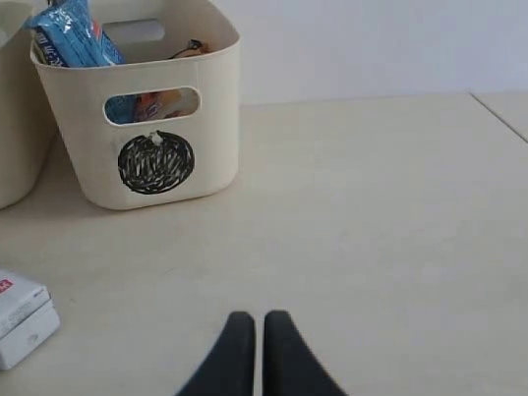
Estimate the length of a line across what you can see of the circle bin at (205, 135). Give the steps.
Real span: about 15.7 cm
Opposite edges: (53, 110), (238, 96)
Span in the image = sqrt((238 - 53)^2 + (110 - 96)^2) = 186 px
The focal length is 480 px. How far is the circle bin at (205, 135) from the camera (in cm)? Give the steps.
Distance = focal length * real span / span in the image = 480 * 15.7 / 186 = 40.5 cm
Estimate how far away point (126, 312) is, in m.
0.363
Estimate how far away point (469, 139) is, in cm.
57.3
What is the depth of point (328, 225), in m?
0.444
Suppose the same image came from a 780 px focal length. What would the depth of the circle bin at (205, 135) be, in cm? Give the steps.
Distance = focal length * real span / span in the image = 780 * 15.7 / 186 = 65.8 cm
